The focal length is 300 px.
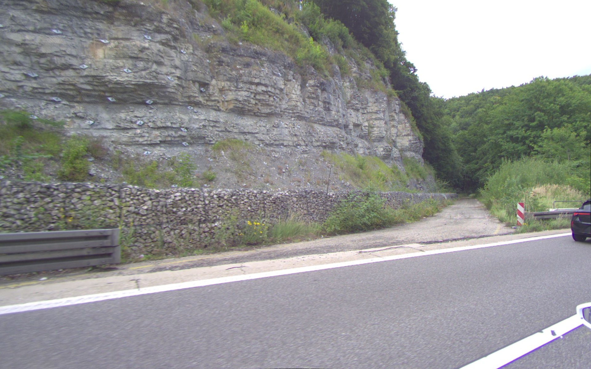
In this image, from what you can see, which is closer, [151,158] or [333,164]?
[151,158]

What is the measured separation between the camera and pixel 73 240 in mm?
5374

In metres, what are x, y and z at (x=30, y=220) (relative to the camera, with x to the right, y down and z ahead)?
(-5.06, 0.63, 5.75)

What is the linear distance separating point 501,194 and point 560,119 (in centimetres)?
3097

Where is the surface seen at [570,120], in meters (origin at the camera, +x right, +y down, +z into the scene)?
(38.99, -9.15, 43.38)

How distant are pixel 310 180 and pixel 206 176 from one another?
24.9 feet

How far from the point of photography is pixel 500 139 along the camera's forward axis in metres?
51.6

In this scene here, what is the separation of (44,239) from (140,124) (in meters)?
10.9

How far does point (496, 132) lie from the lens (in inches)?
2098

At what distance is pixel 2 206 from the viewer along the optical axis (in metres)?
5.76

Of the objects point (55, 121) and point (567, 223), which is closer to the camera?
point (567, 223)

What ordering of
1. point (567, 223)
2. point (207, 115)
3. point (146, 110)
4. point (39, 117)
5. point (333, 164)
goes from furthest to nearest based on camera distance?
1. point (333, 164)
2. point (207, 115)
3. point (146, 110)
4. point (39, 117)
5. point (567, 223)

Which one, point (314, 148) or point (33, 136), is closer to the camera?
point (33, 136)

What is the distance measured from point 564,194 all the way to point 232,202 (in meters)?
23.3

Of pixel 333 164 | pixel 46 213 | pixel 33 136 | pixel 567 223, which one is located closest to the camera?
pixel 46 213

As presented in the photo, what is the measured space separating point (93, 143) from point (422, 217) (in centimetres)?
1803

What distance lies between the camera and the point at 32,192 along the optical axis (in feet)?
20.0

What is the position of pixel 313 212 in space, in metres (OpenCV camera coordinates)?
(0.57, 0.90, 11.31)

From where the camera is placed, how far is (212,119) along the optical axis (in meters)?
17.3

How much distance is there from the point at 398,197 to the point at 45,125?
17403 mm

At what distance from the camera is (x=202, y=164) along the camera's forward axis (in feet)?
50.5

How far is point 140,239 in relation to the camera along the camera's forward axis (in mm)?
7074

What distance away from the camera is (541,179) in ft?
81.0
